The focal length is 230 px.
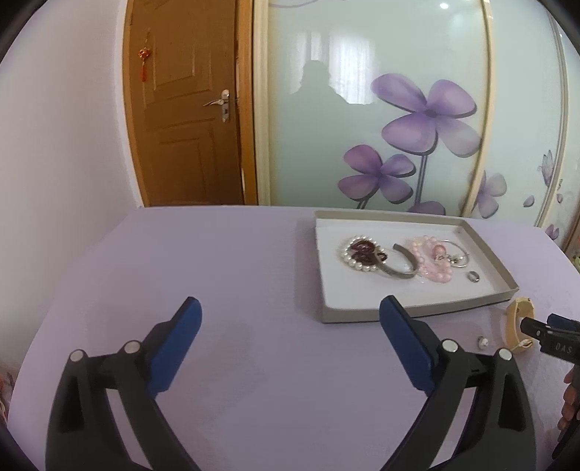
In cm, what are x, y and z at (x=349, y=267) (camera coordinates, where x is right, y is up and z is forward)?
(7.6, -4.1, 28.1)

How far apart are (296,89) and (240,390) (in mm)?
695

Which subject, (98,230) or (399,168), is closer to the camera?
(399,168)

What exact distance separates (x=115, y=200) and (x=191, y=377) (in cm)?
162.1

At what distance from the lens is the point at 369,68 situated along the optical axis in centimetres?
51.0

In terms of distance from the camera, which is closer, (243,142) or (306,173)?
(243,142)

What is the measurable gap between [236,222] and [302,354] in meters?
0.252

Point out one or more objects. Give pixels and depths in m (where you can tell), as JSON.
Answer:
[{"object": "purple table", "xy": [226, 277], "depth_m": 0.270}, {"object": "yellow wristwatch", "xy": [514, 324]}, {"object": "wooden door", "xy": [185, 118], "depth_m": 1.087}, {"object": "pearl-and-dark bracelet", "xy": [361, 253]}, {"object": "grey cuff", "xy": [402, 270], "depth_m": 0.276}, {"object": "small stud earring", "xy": [482, 342]}]

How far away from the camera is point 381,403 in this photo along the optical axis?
14.0cm

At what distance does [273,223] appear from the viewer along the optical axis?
0.372 m

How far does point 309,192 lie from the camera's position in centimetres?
76.1

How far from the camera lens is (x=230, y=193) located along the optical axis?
132.4 centimetres

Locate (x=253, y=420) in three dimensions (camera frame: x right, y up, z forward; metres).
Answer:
(-0.029, -0.146, 0.133)

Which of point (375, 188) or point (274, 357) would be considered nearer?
point (274, 357)

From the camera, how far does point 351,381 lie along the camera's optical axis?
162 millimetres

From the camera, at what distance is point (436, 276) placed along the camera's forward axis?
0.844ft

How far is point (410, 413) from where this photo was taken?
0.127 m

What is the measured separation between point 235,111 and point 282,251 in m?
1.034
